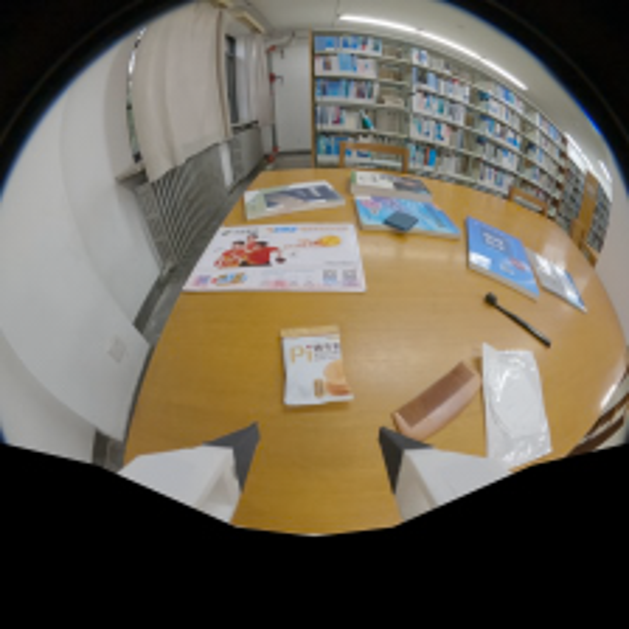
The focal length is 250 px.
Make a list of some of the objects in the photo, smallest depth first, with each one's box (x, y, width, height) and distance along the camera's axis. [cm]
snack packet: [281, 326, 73, 78], 29.0 cm
white printed poster: [183, 225, 182, 67], 45.9 cm
blue book: [466, 216, 73, 84], 46.2 cm
dark blue square object: [385, 211, 33, 19], 51.8 cm
blue book: [354, 197, 107, 42], 55.4 cm
magazine: [244, 180, 101, 39], 59.4 cm
magazine: [351, 171, 81, 31], 65.8 cm
metal radiator: [135, 146, 92, 124], 137.9 cm

